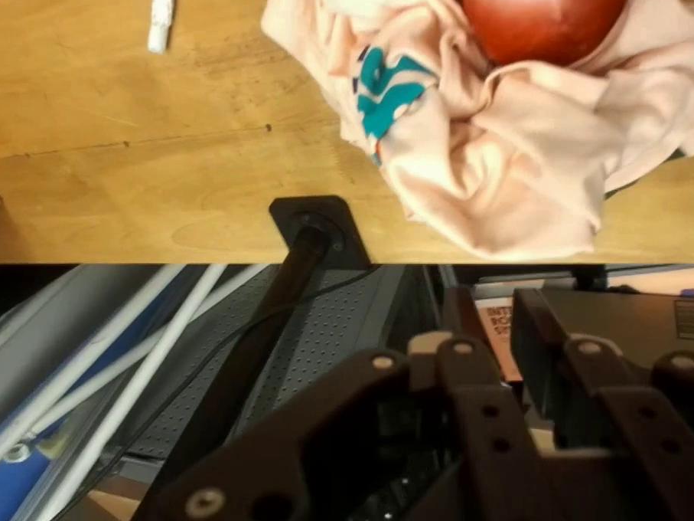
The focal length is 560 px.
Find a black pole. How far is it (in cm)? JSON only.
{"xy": [317, 233], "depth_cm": 48.9}
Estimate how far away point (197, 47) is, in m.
0.410
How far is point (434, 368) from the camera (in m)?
0.122
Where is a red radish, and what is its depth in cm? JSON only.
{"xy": [550, 15], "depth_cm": 26.3}
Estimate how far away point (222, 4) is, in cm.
38.0
